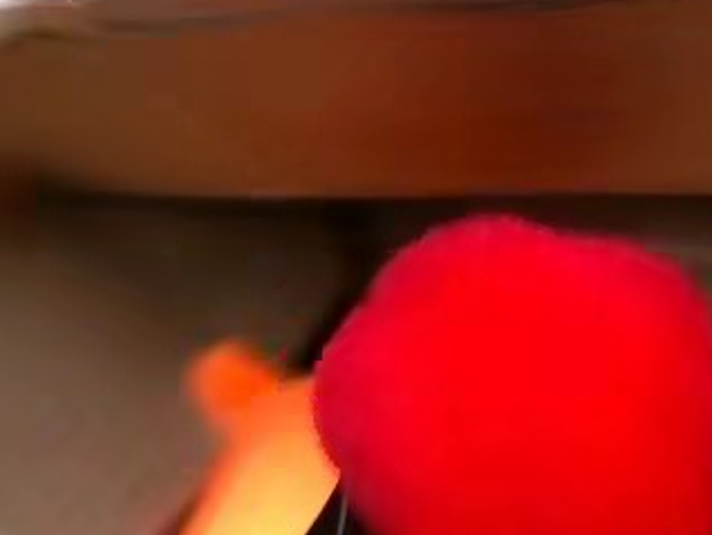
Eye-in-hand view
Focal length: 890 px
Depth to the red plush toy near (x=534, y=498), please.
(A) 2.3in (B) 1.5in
(A)
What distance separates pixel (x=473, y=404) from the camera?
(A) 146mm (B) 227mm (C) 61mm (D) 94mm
(C)
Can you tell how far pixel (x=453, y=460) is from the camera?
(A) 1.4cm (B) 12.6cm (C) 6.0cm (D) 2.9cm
(C)
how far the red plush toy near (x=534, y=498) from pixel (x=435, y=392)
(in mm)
10mm.
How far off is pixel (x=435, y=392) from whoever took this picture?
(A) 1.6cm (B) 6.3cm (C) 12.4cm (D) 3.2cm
(B)
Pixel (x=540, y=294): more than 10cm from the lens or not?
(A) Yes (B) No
(B)
